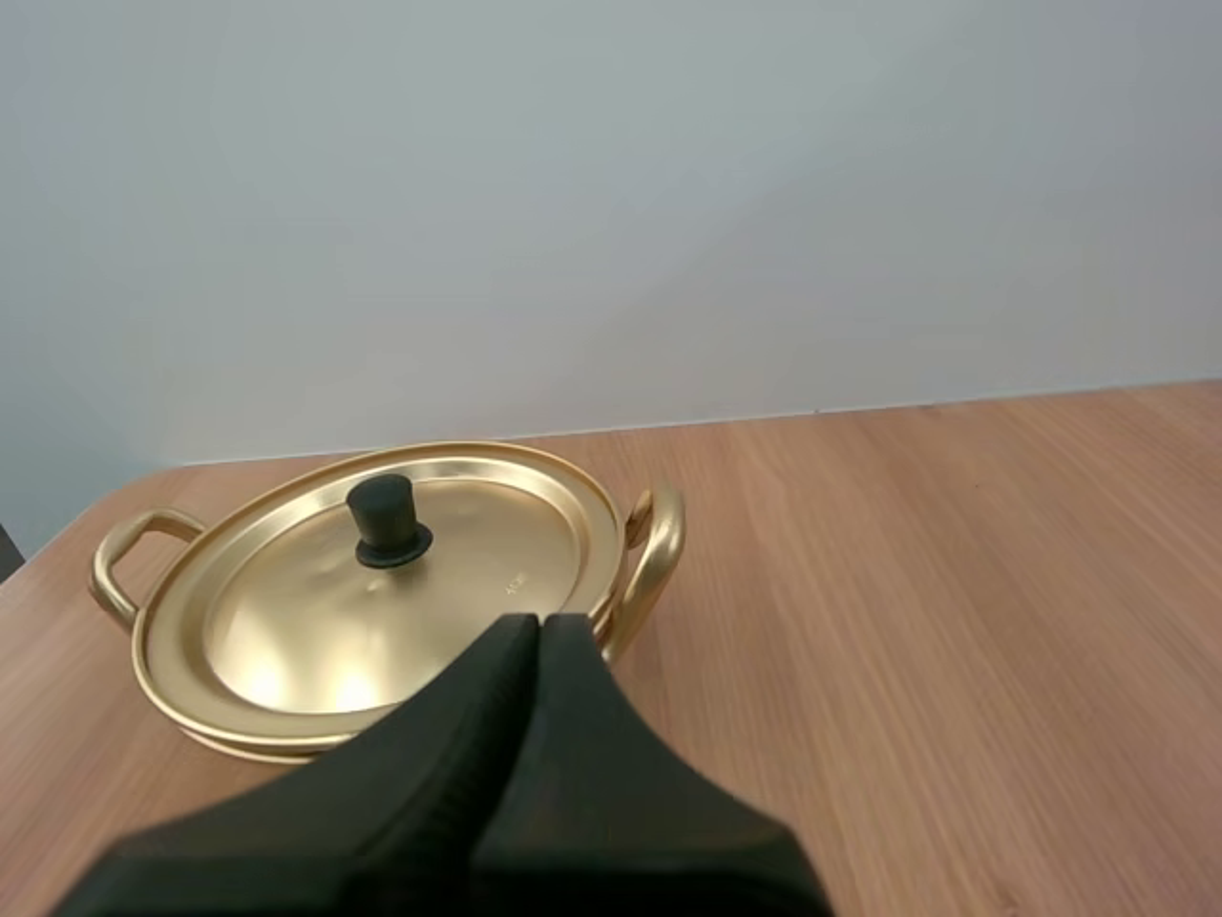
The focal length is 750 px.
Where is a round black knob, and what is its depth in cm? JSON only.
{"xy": [396, 539], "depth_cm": 25.6}
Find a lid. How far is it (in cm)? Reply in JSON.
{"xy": [319, 602], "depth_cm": 25.5}
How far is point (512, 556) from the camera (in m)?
0.263
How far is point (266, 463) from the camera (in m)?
0.508
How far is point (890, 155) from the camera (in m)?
0.422
